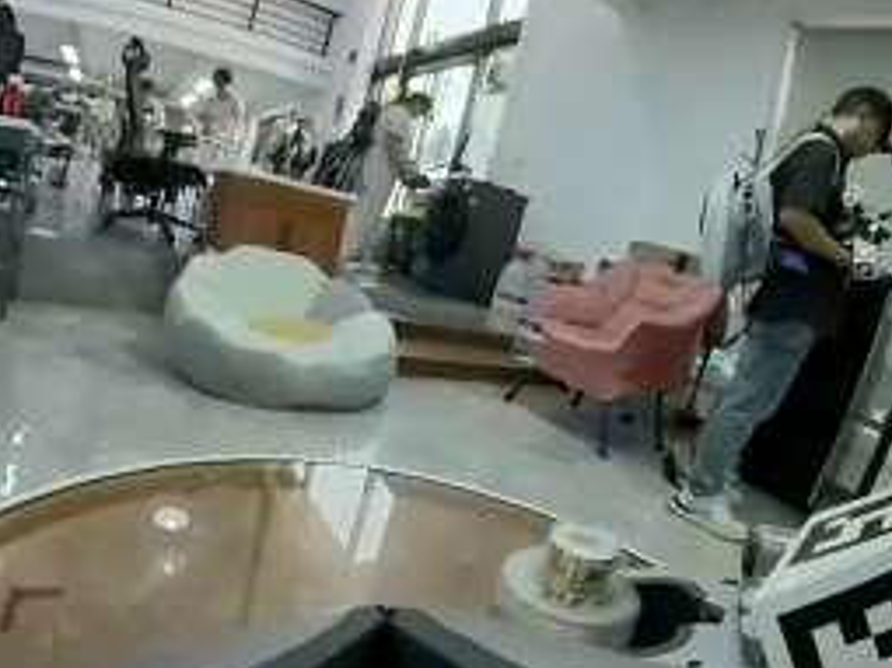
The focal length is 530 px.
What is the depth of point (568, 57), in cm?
380.8
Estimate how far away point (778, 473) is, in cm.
202.9
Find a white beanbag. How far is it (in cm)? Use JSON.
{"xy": [306, 344], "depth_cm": 188.9}
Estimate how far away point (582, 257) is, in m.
3.752
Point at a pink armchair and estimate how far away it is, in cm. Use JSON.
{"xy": [648, 354], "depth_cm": 206.8}
